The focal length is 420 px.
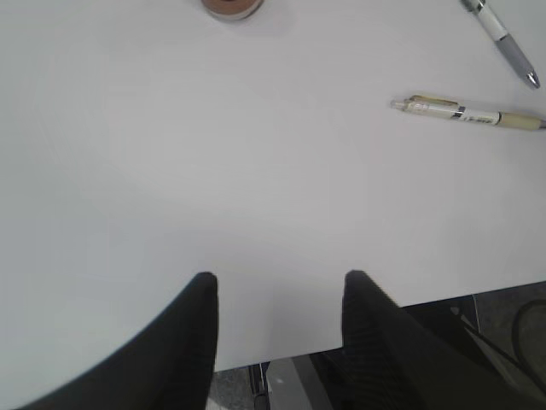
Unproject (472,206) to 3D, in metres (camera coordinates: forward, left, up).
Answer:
(0.372, -0.175, -0.013)

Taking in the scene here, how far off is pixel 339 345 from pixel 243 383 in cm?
85.3

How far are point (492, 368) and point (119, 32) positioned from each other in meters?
0.77

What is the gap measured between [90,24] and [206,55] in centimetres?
9.5

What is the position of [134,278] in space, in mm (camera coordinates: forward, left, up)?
(340, 112, -70)

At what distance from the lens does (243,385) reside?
1.11 meters

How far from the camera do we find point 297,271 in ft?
1.16

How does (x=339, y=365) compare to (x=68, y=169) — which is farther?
(x=339, y=365)

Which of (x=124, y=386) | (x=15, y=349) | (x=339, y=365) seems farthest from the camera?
(x=339, y=365)

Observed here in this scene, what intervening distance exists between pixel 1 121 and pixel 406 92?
0.33 meters

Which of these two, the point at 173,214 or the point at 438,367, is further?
the point at 173,214

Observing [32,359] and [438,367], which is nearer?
[438,367]

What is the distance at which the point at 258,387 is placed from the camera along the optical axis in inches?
40.15

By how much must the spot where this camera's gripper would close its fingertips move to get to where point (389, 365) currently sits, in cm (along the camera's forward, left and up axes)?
(-4.0, -2.0, -0.1)

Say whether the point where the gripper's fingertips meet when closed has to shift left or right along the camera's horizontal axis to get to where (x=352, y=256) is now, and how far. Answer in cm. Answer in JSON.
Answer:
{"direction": "right", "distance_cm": 6.5}

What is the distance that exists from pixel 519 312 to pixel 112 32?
1.24 m

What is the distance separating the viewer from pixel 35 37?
0.34 meters

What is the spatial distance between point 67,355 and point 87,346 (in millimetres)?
16

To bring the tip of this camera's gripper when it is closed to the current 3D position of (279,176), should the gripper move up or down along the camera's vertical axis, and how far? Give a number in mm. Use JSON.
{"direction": "up", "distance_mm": 44}

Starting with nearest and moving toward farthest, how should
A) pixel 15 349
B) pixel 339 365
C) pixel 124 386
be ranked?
pixel 124 386
pixel 15 349
pixel 339 365

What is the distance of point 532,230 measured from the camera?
0.38 metres

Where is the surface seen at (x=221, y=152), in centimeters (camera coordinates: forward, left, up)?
(35.0, 4.4, 3.2)

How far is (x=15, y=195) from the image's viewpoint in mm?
332

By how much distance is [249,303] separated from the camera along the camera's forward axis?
1.145 ft

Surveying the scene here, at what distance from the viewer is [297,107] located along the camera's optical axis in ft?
1.17

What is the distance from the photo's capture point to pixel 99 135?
1.115 ft

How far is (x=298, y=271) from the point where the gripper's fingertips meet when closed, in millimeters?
237
